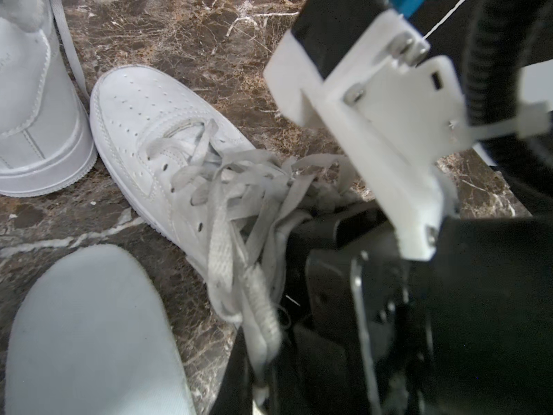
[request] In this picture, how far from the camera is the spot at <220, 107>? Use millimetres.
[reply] 234 mm
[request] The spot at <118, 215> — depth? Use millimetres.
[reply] 165 mm
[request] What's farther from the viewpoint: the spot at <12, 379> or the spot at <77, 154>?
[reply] The spot at <77, 154>
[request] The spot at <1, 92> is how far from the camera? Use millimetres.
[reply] 90 mm
